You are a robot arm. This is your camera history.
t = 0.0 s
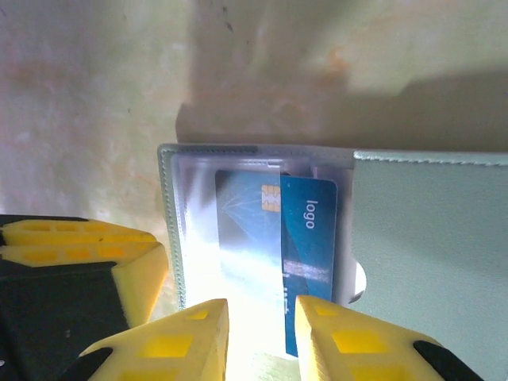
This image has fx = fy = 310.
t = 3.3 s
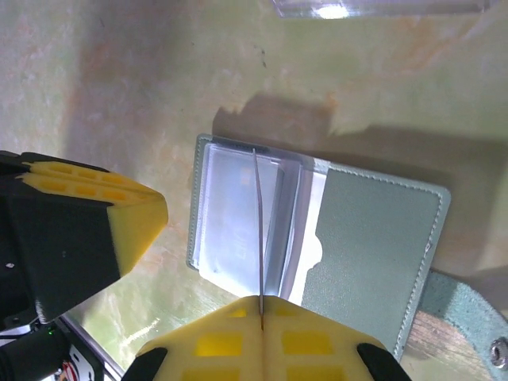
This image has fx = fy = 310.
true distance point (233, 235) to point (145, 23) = 18.6 cm
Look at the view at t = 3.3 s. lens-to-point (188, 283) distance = 25.6 cm
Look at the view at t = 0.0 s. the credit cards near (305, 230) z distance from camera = 12.5 cm
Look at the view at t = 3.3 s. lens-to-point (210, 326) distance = 7.2 cm
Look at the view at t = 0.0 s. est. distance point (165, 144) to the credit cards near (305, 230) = 8.9 cm
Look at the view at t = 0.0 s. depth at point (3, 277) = 8.9 cm
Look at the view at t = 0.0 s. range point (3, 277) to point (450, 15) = 15.6 cm
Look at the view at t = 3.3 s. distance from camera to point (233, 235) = 20.4 cm
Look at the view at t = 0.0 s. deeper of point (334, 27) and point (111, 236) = point (111, 236)
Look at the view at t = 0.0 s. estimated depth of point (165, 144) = 16.6 cm
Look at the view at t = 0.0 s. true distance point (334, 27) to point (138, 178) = 13.5 cm
